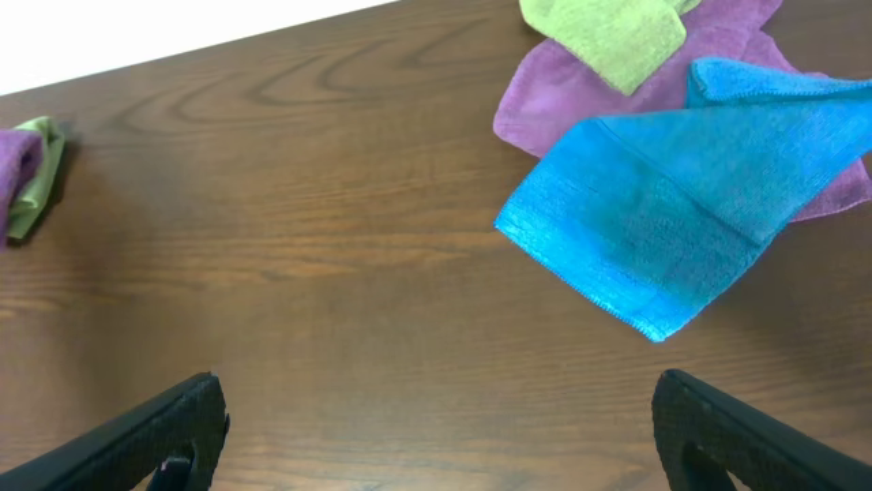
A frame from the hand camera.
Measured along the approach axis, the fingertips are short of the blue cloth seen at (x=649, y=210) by 26.8 cm.
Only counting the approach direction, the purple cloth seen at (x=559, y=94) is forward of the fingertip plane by 37.2 cm.
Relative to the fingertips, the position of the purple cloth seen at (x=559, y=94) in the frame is higher.
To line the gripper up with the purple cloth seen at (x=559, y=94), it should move 11.9 cm right and 2.5 cm up.
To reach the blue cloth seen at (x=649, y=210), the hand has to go right.
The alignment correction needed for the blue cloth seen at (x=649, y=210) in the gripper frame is 17.5 cm right and 5.4 cm down.
